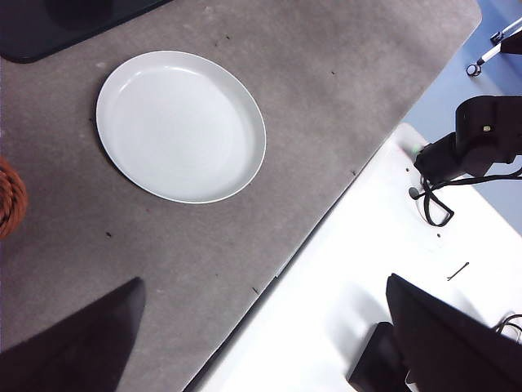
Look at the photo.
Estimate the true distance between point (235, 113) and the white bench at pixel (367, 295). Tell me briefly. Roughly 10.9 in.
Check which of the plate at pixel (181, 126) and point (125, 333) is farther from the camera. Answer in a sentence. The plate at pixel (181, 126) lies farther out.
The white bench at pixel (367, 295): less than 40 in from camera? Yes.
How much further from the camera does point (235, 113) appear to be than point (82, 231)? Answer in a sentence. Depth difference is 4.3 in.
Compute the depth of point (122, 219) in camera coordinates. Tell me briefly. 14.4 in from the camera.
